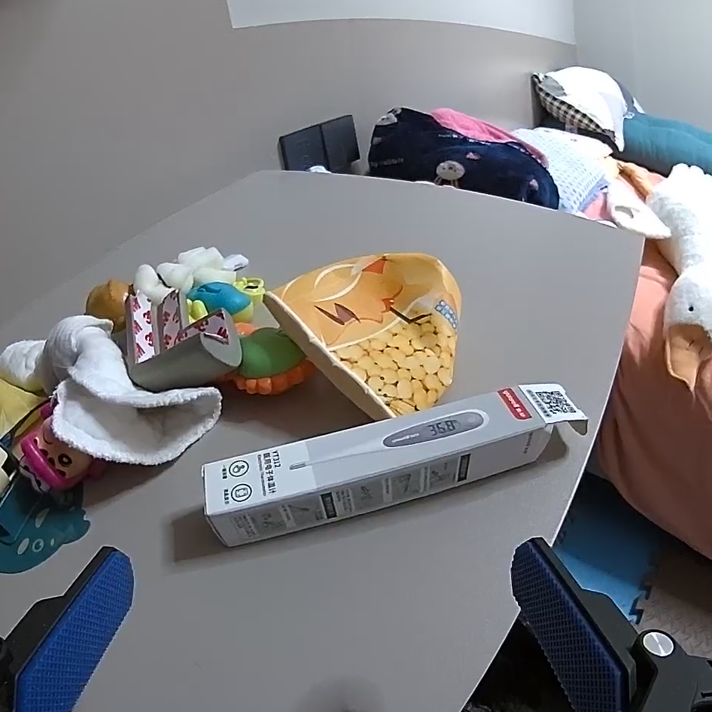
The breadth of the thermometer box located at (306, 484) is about 0.03 m.
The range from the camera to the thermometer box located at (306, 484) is 0.17 m.
